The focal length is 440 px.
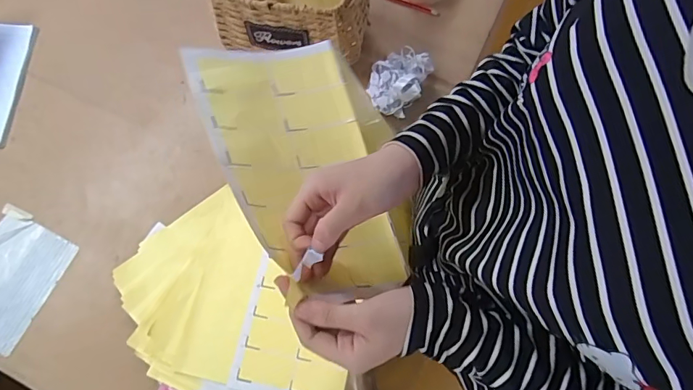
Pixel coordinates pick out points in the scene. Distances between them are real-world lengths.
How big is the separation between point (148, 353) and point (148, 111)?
42.1 centimetres

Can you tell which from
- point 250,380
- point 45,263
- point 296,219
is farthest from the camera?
point 45,263

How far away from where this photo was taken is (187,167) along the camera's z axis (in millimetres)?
787

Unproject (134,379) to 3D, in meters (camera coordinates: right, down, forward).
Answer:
(-0.327, 0.284, 0.685)

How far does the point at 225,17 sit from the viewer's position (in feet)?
2.33

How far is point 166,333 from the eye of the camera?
68.1 cm

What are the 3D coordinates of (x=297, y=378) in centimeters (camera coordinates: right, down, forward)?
(-7.4, 27.5, 66.9)

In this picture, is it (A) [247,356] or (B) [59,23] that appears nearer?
(A) [247,356]

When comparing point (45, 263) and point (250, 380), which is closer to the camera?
point (250, 380)

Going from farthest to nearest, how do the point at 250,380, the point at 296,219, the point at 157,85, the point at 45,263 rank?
1. the point at 157,85
2. the point at 45,263
3. the point at 250,380
4. the point at 296,219

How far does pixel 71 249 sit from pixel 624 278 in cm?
79.5

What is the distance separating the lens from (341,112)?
0.52m

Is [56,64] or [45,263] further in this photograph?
[56,64]

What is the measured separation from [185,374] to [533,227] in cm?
57.0

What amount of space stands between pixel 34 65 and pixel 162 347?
591mm

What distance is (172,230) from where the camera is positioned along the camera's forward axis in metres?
0.75

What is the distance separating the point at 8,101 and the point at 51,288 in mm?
365

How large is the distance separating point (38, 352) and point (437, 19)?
2.859 feet

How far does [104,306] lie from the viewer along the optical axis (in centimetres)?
71.2

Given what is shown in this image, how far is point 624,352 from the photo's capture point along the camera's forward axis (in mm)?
243

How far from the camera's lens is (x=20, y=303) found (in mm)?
727

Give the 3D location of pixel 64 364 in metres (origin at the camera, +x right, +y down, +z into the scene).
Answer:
(-0.433, 0.261, 0.684)

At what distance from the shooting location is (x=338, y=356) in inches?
13.53
